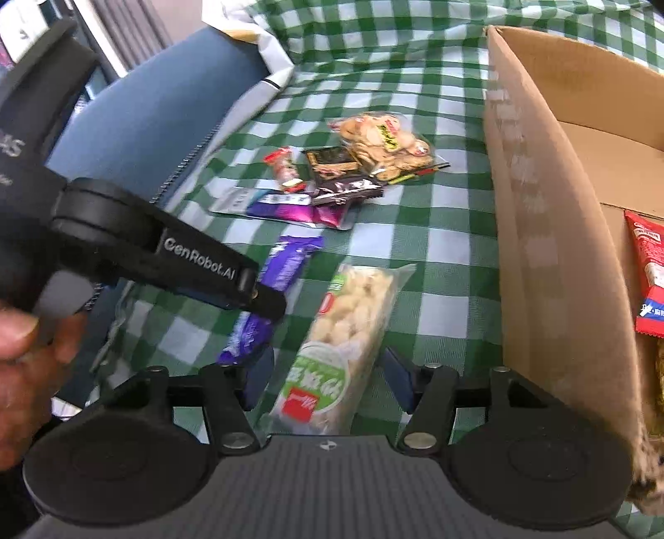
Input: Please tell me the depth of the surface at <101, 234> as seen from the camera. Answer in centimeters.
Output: 8.1
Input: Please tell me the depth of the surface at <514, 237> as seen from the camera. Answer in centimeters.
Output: 16.8
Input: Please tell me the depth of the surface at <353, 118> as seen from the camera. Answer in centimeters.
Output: 29.9
